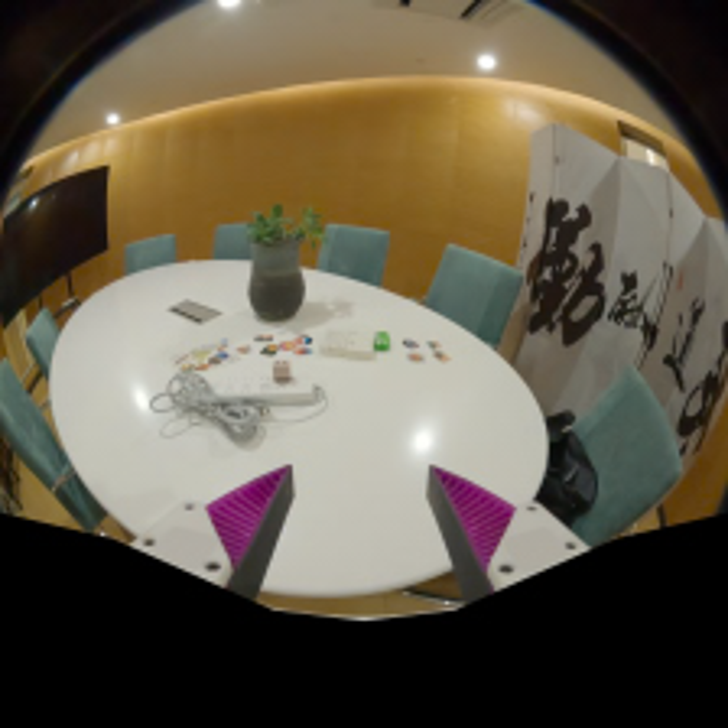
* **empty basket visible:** no
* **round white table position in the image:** (359, 472)
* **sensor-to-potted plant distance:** 0.84 m
